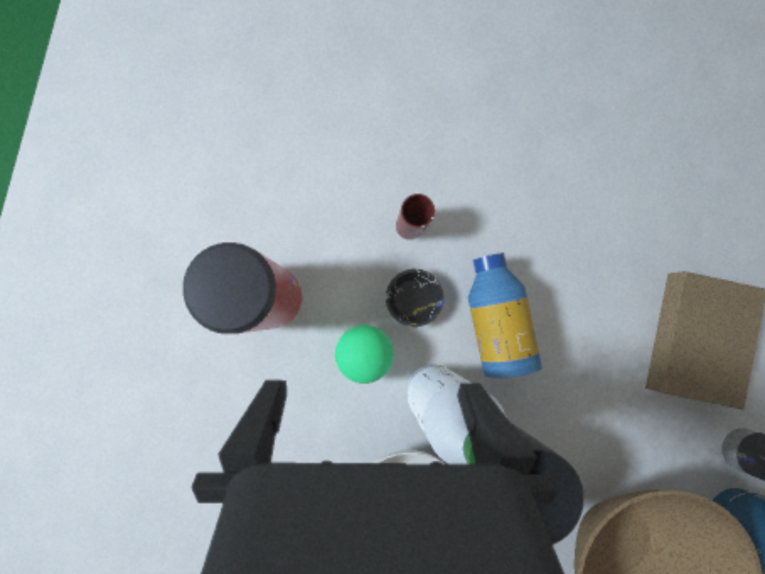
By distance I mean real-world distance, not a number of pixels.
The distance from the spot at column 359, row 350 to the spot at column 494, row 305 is 13.0 cm.
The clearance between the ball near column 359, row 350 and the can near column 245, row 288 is 5.1 cm.
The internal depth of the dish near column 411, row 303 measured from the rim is 1.5 cm.
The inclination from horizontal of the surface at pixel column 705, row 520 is 60°.
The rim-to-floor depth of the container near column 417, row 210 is 5.0 cm.
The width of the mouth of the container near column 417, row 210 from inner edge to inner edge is 2.8 cm.
